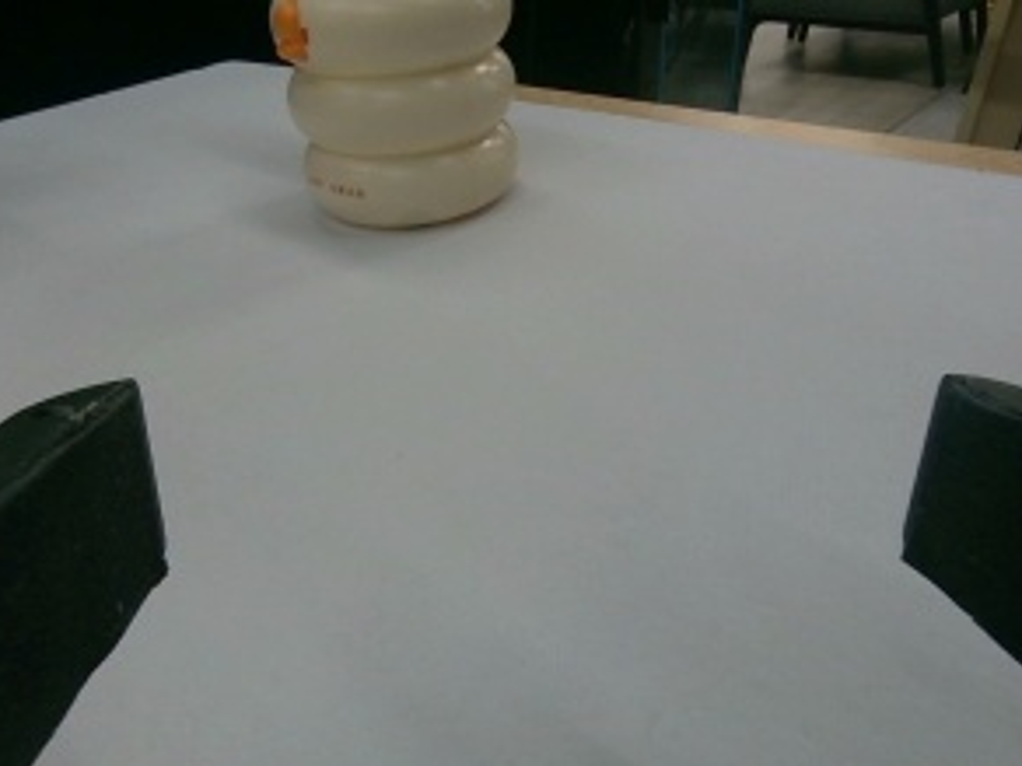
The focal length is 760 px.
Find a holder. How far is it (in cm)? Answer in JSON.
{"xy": [404, 110], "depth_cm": 30.8}
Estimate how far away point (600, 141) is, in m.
0.427
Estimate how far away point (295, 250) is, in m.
0.336
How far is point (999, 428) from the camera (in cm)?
7.6
